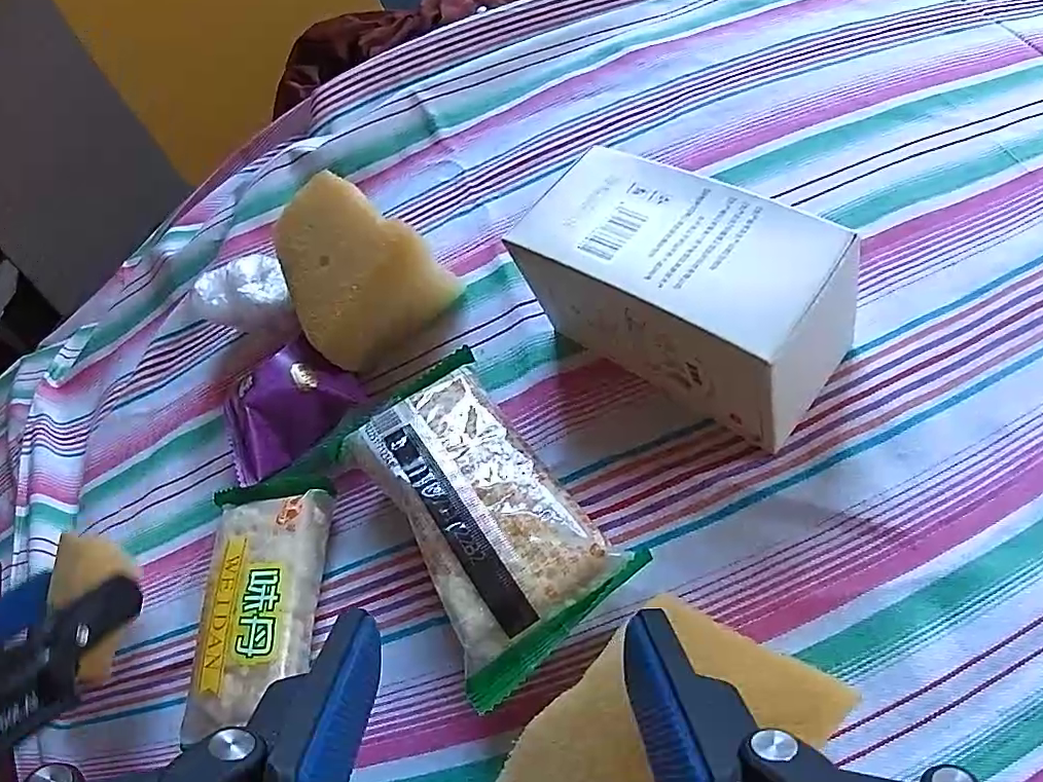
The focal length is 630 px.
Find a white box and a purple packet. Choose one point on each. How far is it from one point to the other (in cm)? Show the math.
White box: pixel (722, 294), depth ≈ 14.8 cm
Purple packet: pixel (294, 397), depth ≈ 22.8 cm
Offset across the image ≈ 13.4 cm
Depth offset = 22.8 − 14.8 = 8.0 cm
Total distance = √(offset across the image² + depth offset²) = √(13.4² + 8.0²) = 15.6 cm
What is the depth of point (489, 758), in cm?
16.6
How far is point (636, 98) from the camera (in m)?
0.273
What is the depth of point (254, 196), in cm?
32.3
